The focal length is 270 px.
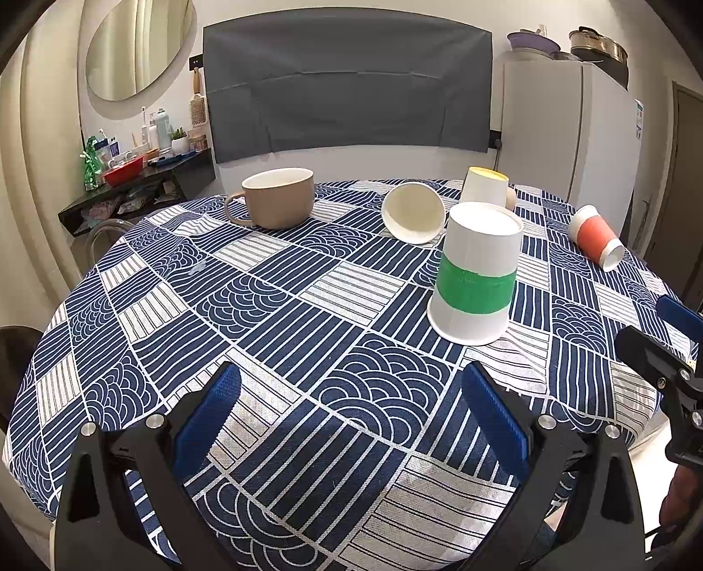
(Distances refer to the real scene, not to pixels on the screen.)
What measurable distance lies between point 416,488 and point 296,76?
112.3 cm

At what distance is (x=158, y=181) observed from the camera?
73.1 centimetres

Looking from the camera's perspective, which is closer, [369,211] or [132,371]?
[132,371]

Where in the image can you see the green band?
(477,272)

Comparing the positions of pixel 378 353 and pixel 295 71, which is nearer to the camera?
pixel 378 353

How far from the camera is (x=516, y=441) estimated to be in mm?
60

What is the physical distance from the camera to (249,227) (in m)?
0.380

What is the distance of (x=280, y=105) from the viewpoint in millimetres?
837

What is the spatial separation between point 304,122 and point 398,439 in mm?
1048

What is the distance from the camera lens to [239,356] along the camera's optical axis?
7.53 inches

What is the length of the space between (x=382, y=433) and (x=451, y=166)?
1.190m

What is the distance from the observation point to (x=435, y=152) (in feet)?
3.365

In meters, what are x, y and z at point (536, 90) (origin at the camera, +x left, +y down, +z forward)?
(-0.734, -0.774, 0.690)

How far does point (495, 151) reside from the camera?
1.044 m

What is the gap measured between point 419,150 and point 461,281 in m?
1.026

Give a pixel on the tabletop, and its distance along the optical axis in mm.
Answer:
[270,309], 235 mm

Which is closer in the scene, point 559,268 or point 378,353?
point 378,353

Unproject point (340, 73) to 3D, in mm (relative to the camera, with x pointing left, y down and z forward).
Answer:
(38, -784, 792)

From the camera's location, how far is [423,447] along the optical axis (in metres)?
0.135
